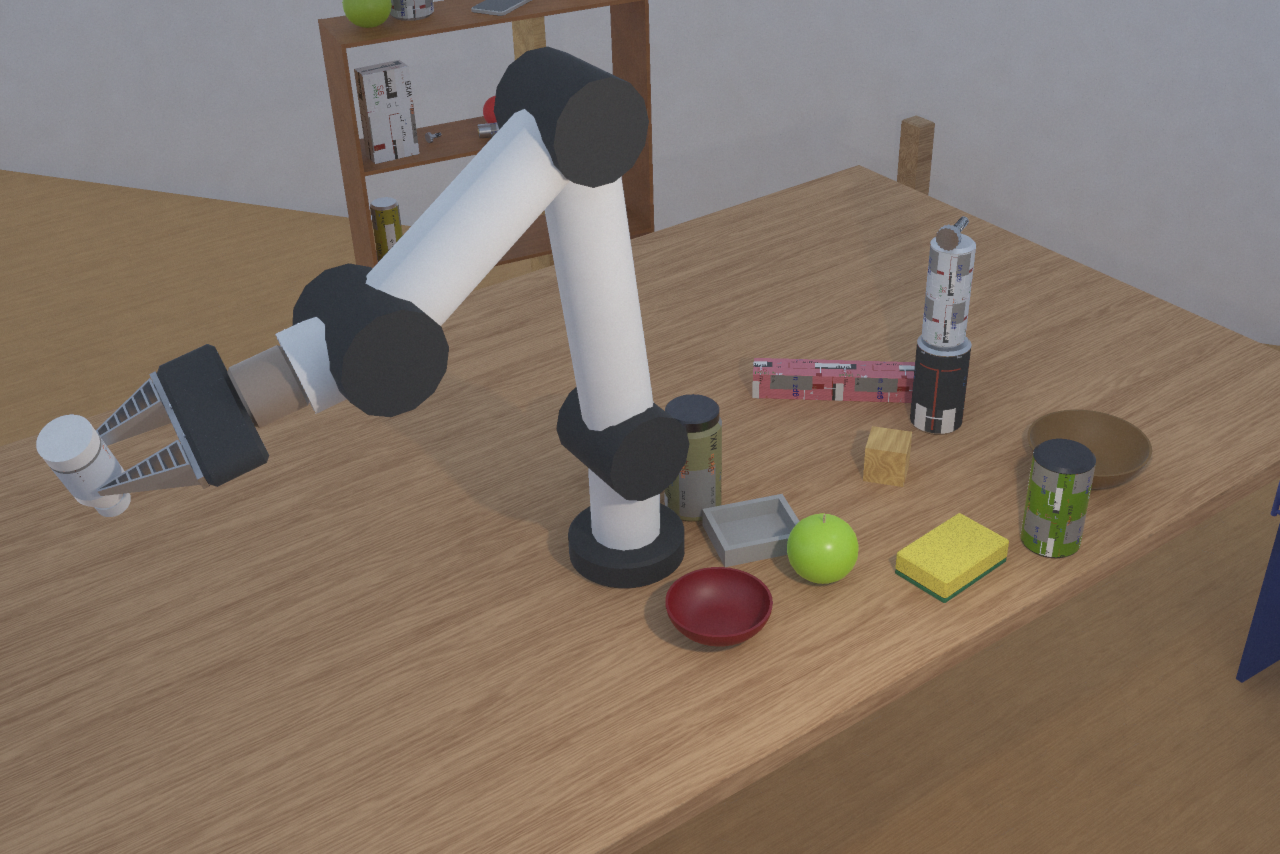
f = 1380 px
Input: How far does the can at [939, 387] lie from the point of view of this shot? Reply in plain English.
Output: Roughly 1.71 m from the viewpoint.
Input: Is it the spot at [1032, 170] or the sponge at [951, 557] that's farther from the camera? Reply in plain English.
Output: The spot at [1032, 170].
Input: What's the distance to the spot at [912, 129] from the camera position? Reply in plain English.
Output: I'd estimate 3.47 m.
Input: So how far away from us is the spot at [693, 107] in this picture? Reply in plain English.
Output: Its depth is about 3.90 m.
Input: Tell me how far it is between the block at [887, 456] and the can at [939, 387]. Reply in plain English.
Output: Best guess: 0.13 m.
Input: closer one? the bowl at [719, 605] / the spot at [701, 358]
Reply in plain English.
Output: The bowl at [719, 605] is in front.
